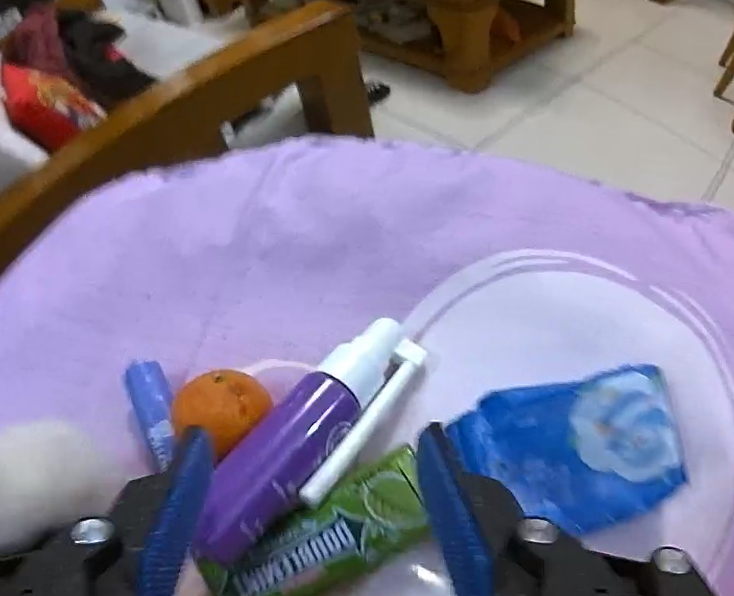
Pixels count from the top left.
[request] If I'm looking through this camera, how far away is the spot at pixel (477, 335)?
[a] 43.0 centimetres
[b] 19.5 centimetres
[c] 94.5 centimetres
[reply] b
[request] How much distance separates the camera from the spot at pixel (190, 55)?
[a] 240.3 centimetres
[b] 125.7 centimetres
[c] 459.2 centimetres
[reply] b
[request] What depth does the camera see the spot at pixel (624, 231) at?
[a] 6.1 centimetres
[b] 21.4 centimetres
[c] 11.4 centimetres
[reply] b
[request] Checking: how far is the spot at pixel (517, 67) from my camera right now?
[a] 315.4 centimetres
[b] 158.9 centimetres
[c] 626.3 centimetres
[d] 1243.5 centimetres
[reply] b
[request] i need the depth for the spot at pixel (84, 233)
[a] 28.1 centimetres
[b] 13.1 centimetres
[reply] a
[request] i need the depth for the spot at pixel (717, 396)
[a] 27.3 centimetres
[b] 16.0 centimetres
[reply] b
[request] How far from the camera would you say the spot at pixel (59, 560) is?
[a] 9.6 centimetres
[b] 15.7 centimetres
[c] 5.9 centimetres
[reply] c
